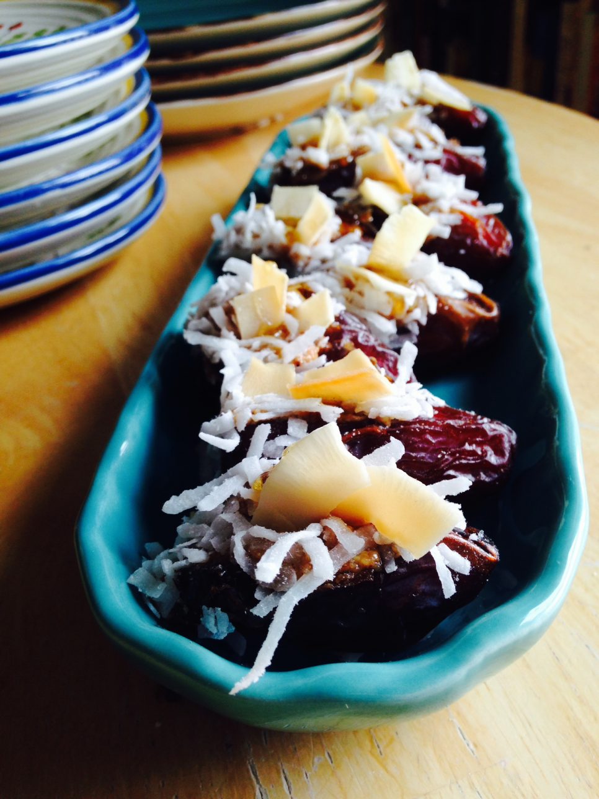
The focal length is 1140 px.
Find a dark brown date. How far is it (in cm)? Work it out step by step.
Position in the image: (343, 599)
Edge pixels: (171, 613), (480, 590)
Size in pixels = sqrt((480 - 171)^2 + (613 - 590)^2) = 310 px
Physical size: about 4.5 cm
Distance = focal length * physical size / size in pixels = 1140 * 4.5 / 310 = 16.5 cm
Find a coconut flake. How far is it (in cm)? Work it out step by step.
Position in the image: (279, 629)
Edge pixels: (234, 694), (312, 573)
Size in pixels = sqrt((312 - 234)^2 + (694 - 573)^2) = 144 px
Physical size: about 2.0 cm
Distance = focal length * physical size / size in pixels = 1140 * 2.0 / 144 = 15.8 cm
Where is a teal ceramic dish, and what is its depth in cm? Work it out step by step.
Position in the image: (508, 519)
Edge pixels: (105, 629), (575, 419)
Size in pixels = sqrt((575 - 105)^2 + (629 - 419)^2) = 515 px
Physical size: about 8.0 cm
Distance = focal length * physical size / size in pixels = 1140 * 8.0 / 515 = 17.7 cm
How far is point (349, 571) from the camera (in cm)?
16.3
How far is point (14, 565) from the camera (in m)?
0.204
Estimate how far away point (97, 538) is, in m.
0.172
